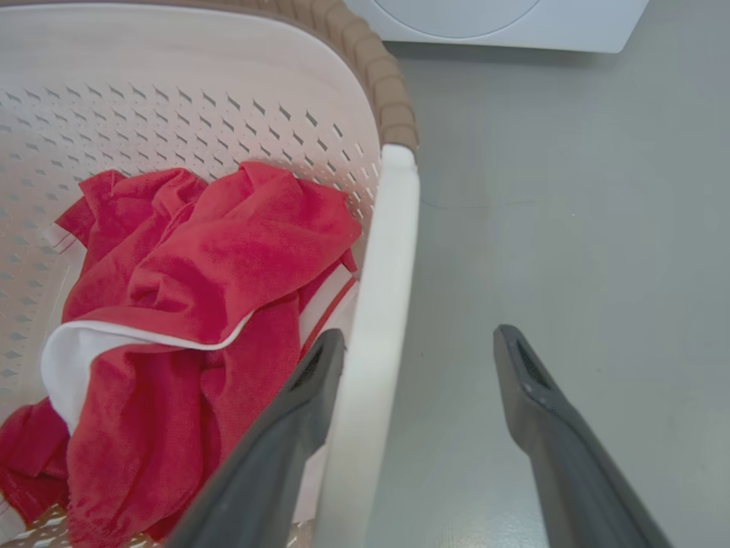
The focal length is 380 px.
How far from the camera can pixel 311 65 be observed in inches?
5.63

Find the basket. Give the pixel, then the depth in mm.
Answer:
(116, 114), 193 mm

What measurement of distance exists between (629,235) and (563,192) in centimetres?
5.2

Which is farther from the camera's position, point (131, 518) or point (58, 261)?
point (58, 261)

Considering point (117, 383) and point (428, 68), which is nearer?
point (117, 383)

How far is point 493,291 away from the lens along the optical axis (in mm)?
233

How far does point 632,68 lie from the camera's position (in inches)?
10.22

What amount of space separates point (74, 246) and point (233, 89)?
15.8 cm

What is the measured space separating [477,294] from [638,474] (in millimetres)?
139

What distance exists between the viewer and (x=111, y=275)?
201 mm

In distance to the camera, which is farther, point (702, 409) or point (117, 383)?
point (702, 409)

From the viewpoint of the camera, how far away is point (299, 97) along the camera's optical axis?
15.7 cm

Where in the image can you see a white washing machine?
(496, 16)

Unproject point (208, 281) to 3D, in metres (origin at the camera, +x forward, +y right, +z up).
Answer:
(0.134, -0.053, -0.003)

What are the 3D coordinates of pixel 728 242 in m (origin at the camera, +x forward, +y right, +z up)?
(0.212, 0.237, 0.022)

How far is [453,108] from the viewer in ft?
0.921

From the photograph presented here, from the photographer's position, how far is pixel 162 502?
12.0 cm

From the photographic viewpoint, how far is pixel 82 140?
208 mm

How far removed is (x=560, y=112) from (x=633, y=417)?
0.705 ft
